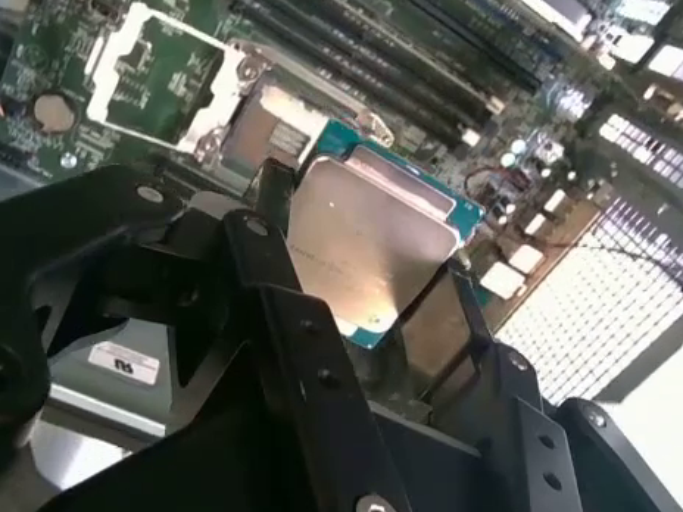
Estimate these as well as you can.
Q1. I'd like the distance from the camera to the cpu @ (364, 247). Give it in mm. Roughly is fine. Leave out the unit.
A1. 141

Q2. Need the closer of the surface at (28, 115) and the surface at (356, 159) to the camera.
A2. surface at (356, 159)

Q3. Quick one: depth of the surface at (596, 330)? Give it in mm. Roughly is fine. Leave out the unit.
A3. 282

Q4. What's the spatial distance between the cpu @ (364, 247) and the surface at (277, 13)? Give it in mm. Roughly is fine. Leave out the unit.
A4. 196

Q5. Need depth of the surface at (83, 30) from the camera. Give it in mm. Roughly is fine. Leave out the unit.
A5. 293

